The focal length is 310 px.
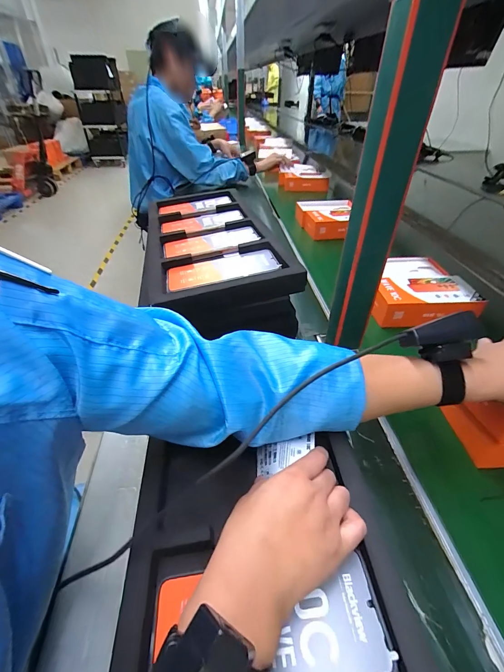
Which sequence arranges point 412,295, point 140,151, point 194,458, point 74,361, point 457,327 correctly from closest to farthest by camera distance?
point 74,361, point 457,327, point 194,458, point 412,295, point 140,151

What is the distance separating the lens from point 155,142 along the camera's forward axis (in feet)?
4.773

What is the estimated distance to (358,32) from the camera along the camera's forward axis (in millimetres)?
2042

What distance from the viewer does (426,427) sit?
49.3 cm

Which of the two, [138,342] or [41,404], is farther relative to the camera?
[138,342]

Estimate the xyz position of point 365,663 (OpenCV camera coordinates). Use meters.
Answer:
(0.078, 0.225, 0.213)

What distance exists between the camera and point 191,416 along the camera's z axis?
10.55 inches

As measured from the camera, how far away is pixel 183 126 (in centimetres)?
140.2

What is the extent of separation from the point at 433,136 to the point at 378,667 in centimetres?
236.2

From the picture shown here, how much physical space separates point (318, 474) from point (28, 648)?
0.263m

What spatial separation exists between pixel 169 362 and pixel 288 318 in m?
0.265

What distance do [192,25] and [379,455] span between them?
2058mm

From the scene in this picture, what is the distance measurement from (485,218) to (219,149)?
1352 millimetres

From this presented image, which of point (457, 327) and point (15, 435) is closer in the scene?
point (15, 435)

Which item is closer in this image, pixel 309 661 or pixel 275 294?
pixel 309 661

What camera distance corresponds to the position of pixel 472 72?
4.656 ft

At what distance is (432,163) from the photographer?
194.3cm

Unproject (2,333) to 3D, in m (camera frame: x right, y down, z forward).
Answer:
(-0.144, -0.002, 0.178)

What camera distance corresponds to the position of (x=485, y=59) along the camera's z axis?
122.5 centimetres

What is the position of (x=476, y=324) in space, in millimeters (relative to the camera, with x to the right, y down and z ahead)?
(222, -11, 306)

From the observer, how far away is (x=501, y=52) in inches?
50.01

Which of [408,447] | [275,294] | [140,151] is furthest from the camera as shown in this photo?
[140,151]

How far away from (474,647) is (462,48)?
1893mm
